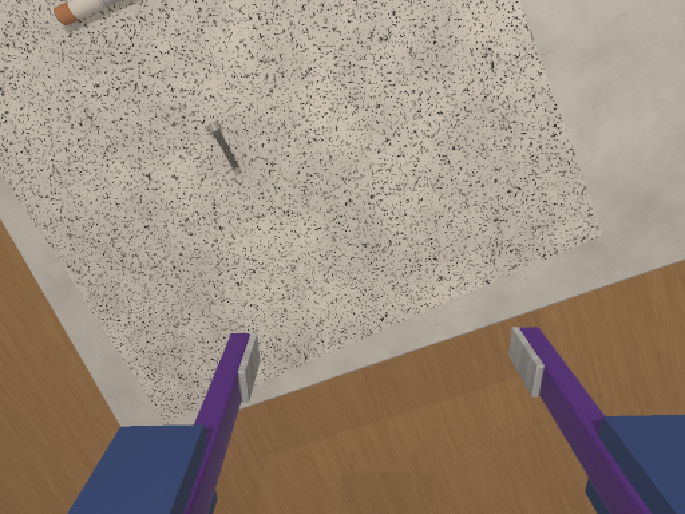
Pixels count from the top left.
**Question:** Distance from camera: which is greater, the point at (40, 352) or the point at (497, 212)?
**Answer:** The point at (40, 352).

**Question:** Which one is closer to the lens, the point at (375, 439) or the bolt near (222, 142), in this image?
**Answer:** The bolt near (222, 142).

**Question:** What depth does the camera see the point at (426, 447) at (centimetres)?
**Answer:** 146.1 cm.

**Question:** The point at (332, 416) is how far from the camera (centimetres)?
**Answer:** 144.4 cm.

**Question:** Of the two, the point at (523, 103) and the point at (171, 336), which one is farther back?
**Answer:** The point at (171, 336).

